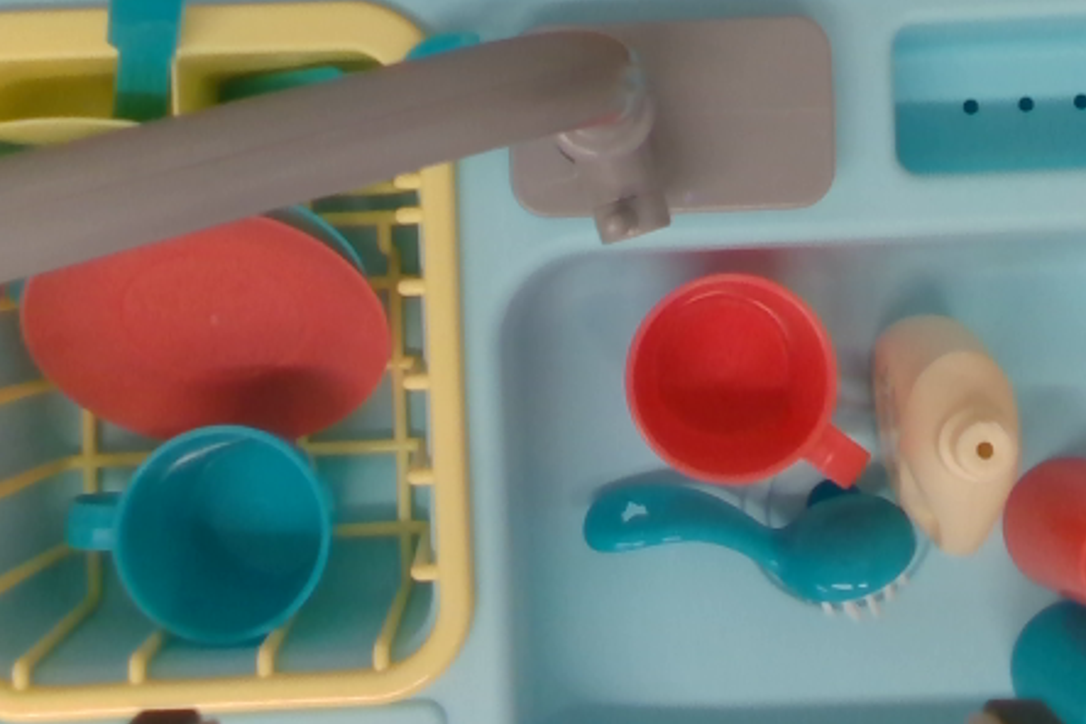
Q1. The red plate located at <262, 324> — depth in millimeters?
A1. about 424 mm

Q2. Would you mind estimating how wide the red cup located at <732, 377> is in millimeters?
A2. about 58 mm

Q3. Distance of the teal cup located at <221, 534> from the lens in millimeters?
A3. about 448 mm

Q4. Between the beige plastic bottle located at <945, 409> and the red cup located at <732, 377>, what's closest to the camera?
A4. the beige plastic bottle

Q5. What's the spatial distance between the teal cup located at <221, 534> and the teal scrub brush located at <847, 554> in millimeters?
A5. about 185 mm

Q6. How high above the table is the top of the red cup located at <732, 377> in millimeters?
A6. about 77 mm

